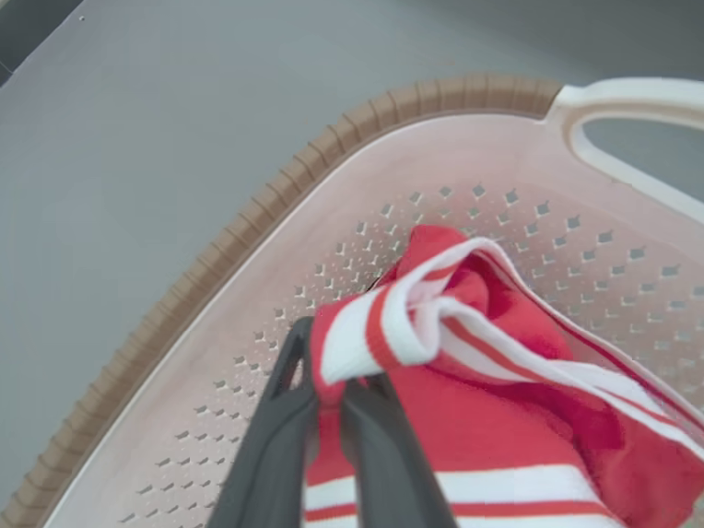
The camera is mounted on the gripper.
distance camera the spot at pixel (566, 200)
approximately 17.1 cm
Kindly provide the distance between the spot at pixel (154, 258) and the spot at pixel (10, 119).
approximately 22.6 cm
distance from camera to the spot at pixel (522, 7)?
approximately 37.7 cm
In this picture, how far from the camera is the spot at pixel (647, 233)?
approximately 15.8 cm
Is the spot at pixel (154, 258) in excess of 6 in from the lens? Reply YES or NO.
YES
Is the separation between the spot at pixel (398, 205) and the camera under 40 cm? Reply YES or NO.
YES
